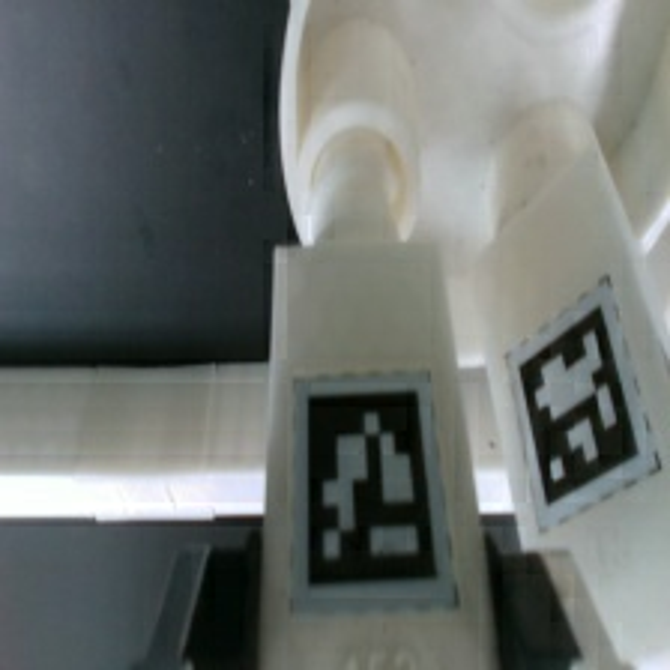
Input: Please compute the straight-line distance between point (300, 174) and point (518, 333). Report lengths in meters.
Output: About 0.062 m.
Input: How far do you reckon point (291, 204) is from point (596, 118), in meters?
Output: About 0.096 m.
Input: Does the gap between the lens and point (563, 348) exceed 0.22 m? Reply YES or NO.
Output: NO.
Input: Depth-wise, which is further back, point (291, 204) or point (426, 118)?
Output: Point (426, 118).
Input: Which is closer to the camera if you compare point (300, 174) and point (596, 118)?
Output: Point (300, 174).
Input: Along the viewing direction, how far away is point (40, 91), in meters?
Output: About 0.147 m.
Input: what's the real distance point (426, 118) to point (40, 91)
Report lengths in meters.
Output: About 0.120 m.
